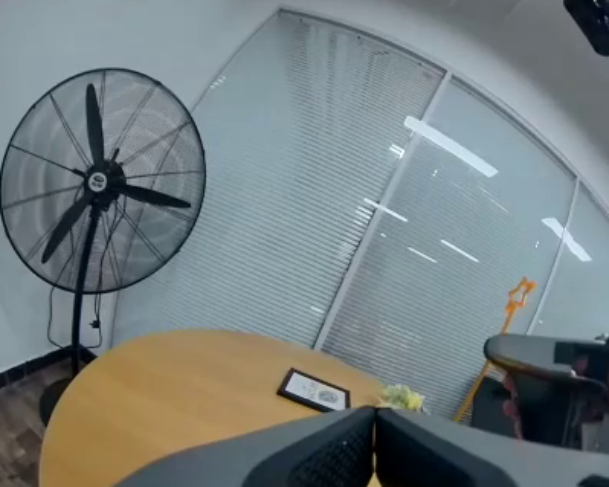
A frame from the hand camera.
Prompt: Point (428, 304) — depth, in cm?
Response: around 93.4 centimeters

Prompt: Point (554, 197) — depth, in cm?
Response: around 89.7 centimeters

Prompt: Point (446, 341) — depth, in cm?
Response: around 90.0 centimeters

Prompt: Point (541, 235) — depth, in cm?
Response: around 88.6 centimeters

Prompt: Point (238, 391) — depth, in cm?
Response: around 47.5 centimeters

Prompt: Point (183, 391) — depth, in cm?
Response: around 40.8 centimeters

